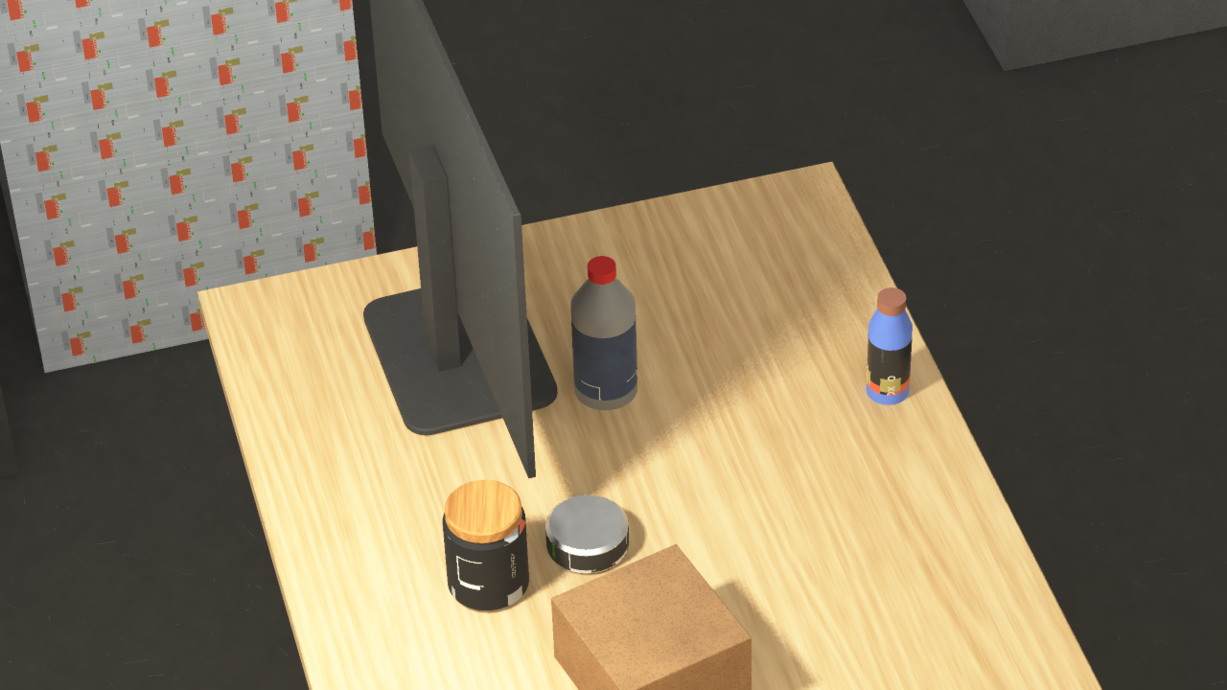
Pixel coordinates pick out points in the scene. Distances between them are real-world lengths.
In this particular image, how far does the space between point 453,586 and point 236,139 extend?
45.72 inches

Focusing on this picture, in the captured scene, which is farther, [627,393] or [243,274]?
[243,274]

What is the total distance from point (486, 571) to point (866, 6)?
6.448 ft

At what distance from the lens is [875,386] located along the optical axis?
3.630m

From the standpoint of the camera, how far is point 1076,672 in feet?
11.038

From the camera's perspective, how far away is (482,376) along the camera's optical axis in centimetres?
367.5

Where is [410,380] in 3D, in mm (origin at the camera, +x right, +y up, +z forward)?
(-219, -39, 3672)

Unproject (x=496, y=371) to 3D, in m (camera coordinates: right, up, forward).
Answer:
(-0.120, -0.027, 3.490)

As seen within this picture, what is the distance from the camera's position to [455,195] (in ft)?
11.420

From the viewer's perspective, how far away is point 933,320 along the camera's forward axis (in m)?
4.640

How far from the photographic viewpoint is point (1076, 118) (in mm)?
4942

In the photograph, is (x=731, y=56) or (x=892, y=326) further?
(x=731, y=56)

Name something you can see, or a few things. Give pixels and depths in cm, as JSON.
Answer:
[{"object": "monitor", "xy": [464, 251], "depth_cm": 350.7}, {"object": "bottle", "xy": [604, 338], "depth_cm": 357.3}]

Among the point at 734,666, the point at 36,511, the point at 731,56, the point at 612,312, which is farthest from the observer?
the point at 731,56

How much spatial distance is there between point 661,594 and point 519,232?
1.287 feet

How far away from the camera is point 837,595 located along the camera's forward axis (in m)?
3.446

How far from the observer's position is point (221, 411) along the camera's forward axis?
4.546 metres

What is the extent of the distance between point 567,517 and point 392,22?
22.21 inches
